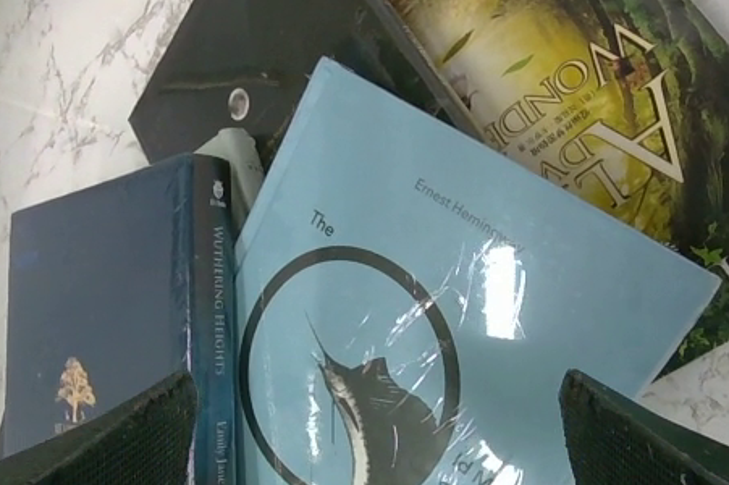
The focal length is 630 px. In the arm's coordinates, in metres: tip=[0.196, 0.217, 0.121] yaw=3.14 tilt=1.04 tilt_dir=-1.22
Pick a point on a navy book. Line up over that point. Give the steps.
Navy book: pixel (122, 265)
Spot straight below the gripper: (467, 373)
Offset right in the image ≈ -0.139 m
Offset up in the image ≈ 0.041 m
Image right, in the arm's axes = (cos(yaw), sin(yaw)) = (cos(3.14), sin(3.14)) = (-1.000, 0.002)
Image up, in the arm's axes = (-sin(yaw), cos(yaw)) = (-0.002, -1.000)
Move = offset right × image right + offset up × image up = -0.139 × (-1.000, 0.002) + 0.041 × (-0.002, -1.000) = (0.139, -0.041) m
Target = tip + move = (0.196, 0.217) + (0.139, -0.041) = (0.335, 0.176) m
Length of the move = √(0.139² + (-0.041)²) = 0.145 m
Lined up already (within 0.02 m)? 0.145 ≥ 0.02, so no
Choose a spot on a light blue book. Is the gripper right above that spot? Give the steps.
Light blue book: pixel (424, 293)
Spot straight below the gripper: (467, 373)
Offset right in the image ≈ -0.013 m
Offset up in the image ≈ 0.025 m
Image right, in the arm's axes = (cos(yaw), sin(yaw)) = (cos(3.14), sin(3.14)) = (-1.000, 0.002)
Image up, in the arm's axes = (-sin(yaw), cos(yaw)) = (-0.002, -1.000)
Move = offset right × image right + offset up × image up = -0.013 × (-1.000, 0.002) + 0.025 × (-0.002, -1.000) = (0.013, -0.025) m
Target = tip + move = (0.196, 0.217) + (0.013, -0.025) = (0.209, 0.192) m
Length of the move = √(0.013² + (-0.025)²) = 0.028 m
Lined up (within 0.02 m)? 0.028 ≥ 0.02, so no
